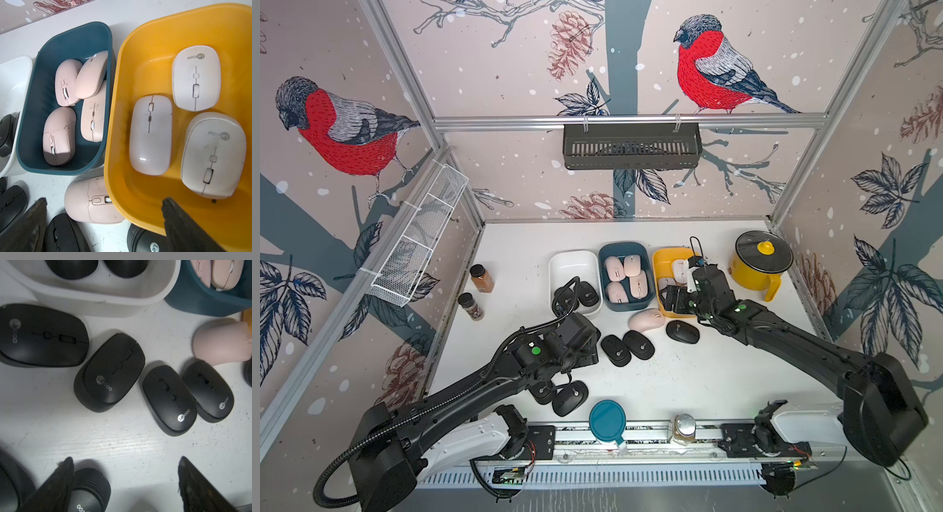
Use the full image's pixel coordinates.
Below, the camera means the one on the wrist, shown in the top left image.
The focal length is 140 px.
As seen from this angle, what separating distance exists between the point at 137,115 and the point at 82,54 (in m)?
0.19

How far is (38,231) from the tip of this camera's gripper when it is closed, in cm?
4.3

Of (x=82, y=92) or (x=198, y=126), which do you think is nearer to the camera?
(x=198, y=126)

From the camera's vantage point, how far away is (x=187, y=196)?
0.20 metres

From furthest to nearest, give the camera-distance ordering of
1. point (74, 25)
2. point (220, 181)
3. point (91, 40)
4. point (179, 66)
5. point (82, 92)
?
1. point (74, 25)
2. point (91, 40)
3. point (82, 92)
4. point (179, 66)
5. point (220, 181)

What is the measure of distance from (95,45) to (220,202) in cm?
30.5

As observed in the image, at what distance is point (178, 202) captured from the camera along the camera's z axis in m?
0.20

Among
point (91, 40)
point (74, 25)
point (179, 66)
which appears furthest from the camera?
point (74, 25)

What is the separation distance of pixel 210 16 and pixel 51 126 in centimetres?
27.6

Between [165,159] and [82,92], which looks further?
[82,92]

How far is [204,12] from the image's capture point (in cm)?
19.4

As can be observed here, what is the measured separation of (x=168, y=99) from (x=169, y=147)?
2.69 inches

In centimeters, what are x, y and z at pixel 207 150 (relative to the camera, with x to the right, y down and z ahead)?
(9.1, 2.7, 17.9)

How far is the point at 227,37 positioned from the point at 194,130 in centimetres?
12.8

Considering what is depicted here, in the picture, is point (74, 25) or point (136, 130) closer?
point (136, 130)

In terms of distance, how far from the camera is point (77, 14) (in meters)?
0.37

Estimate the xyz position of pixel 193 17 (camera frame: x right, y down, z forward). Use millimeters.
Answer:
(86, -133, 200)

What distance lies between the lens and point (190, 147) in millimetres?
187

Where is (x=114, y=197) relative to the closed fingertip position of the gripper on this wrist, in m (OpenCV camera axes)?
(0.001, 0.023, 0.060)

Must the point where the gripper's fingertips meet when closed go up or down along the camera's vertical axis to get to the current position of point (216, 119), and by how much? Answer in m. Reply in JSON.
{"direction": "up", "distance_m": 0.057}

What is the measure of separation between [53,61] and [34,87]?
0.245 ft

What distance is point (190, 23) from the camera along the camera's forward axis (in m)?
0.21

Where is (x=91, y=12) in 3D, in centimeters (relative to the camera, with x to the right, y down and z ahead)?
(-9.1, -27.7, 35.5)

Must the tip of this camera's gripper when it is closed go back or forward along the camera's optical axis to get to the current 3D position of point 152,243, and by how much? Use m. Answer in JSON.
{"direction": "forward", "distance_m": 0.071}

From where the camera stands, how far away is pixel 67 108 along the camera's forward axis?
0.26 m

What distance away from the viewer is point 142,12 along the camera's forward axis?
308mm

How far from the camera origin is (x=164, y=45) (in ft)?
0.78
